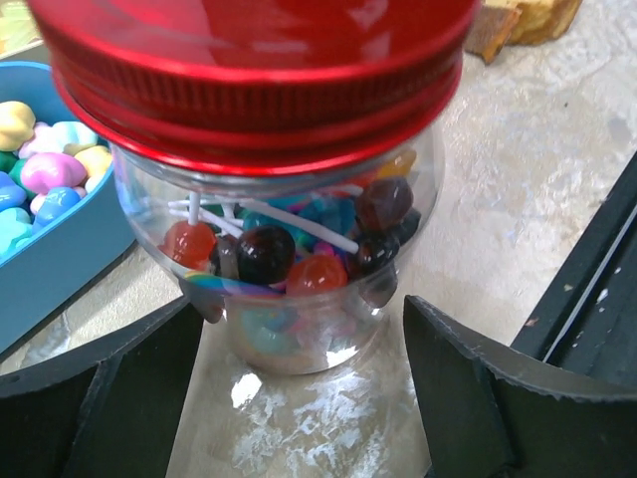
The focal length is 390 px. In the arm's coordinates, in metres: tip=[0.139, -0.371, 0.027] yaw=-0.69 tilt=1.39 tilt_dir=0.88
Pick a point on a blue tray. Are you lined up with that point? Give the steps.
Blue tray: at (41, 276)
Going straight down, the gripper lands at: (305, 321)
Error right in the image ≈ -0.095 m
Error up in the image ≈ 0.007 m
Image right, in the arm's axes = (cos(yaw), sin(yaw)) = (cos(-0.69), sin(-0.69)) = (0.771, -0.637)
Image up, in the arm's axes = (-sin(yaw), cos(yaw)) = (0.637, 0.771)
Move = error right · image right + error up · image up = -0.095 · (0.771, -0.637) + 0.007 · (0.637, 0.771) = (-0.069, 0.066) m
Goal = tip + move = (0.139, -0.371) + (-0.069, 0.066) = (0.070, -0.305) m
Length of the move = √((-0.069)² + 0.066²) = 0.095 m
Lined up (within 0.02 m)? 0.095 ≥ 0.02, so no
